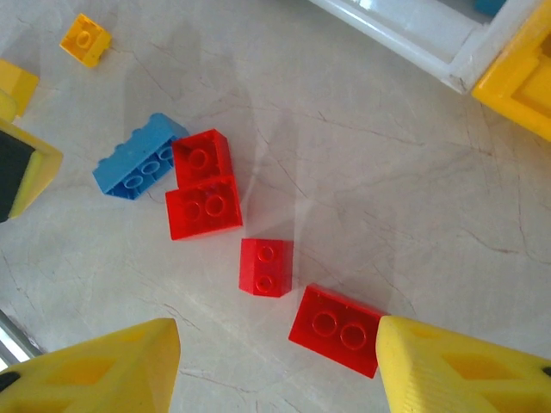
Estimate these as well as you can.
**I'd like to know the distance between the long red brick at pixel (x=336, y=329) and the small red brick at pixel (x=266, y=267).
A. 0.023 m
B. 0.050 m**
B

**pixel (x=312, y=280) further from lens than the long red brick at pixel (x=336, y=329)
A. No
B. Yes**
B

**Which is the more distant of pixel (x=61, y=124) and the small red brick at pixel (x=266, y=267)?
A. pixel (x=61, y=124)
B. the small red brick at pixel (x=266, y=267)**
A

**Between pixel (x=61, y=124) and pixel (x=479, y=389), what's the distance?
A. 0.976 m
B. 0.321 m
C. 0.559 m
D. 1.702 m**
B

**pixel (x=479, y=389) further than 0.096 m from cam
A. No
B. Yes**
A

